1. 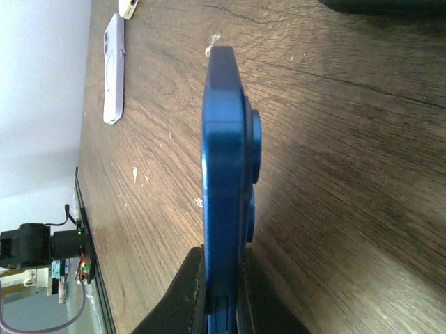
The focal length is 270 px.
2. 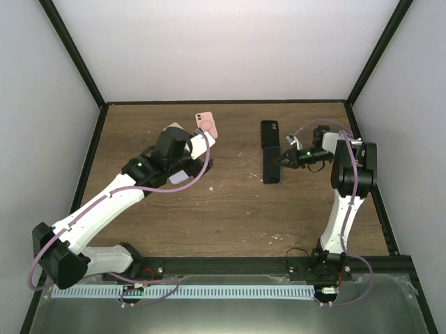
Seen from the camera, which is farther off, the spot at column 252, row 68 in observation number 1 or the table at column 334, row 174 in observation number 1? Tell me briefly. The spot at column 252, row 68 in observation number 1 is deeper.
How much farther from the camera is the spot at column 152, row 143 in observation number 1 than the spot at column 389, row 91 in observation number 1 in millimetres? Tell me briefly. By about 192 mm.
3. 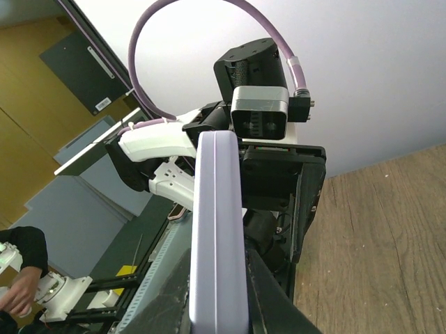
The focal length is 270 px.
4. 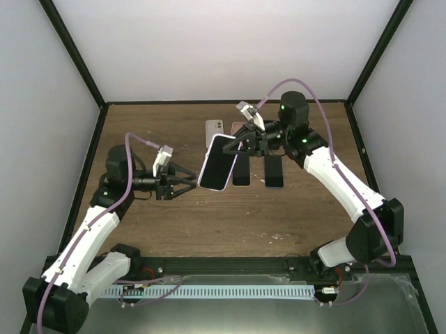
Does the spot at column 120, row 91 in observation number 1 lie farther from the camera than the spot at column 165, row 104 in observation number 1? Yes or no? Yes
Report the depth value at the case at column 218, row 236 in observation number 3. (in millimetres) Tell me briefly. Somewhere near 63 mm.
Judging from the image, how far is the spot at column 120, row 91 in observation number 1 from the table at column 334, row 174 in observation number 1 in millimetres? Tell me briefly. It's about 344 mm.
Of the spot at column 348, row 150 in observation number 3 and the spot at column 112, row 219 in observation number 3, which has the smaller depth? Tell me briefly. The spot at column 348, row 150 in observation number 3.
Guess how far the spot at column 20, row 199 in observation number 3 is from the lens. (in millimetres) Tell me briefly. The spot at column 20, row 199 in observation number 3 sits about 2993 mm away.
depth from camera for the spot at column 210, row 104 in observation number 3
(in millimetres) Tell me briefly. Maybe 394 mm.
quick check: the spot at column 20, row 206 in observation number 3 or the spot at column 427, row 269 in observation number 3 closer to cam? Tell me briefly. Should be the spot at column 427, row 269 in observation number 3.
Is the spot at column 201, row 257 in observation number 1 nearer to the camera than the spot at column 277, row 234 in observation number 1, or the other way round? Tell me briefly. It's the spot at column 201, row 257 in observation number 1.
